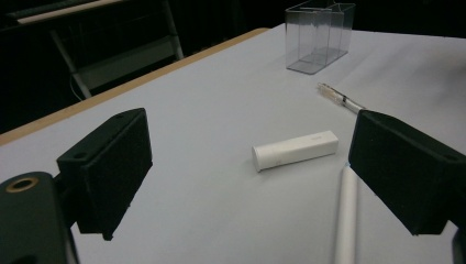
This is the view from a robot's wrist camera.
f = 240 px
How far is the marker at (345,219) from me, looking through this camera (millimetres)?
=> approx. 188 mm
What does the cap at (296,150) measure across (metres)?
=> approx. 0.023 m
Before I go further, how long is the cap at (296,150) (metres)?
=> approx. 0.089 m
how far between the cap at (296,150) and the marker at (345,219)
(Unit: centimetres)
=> approx. 8.0 cm
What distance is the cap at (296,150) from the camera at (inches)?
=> approx. 9.7 in
